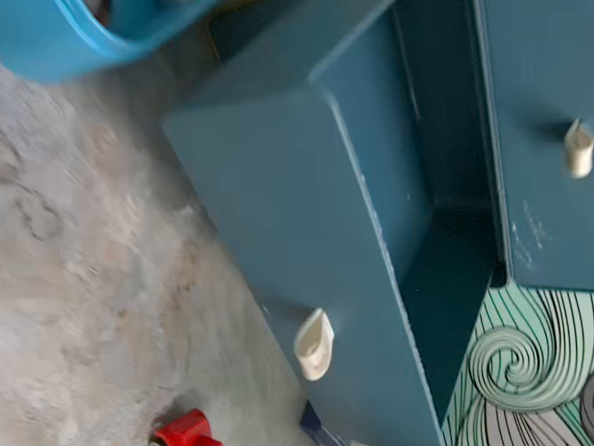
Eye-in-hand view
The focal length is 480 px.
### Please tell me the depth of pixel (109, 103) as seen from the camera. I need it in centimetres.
23.3

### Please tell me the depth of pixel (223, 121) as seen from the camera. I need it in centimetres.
15.5

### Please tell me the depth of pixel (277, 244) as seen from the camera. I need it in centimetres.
17.6

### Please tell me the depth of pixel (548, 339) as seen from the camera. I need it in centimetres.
68.7

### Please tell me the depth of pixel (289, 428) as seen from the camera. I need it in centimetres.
34.9

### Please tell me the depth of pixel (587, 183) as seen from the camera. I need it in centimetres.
23.4

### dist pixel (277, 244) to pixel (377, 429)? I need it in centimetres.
10.8

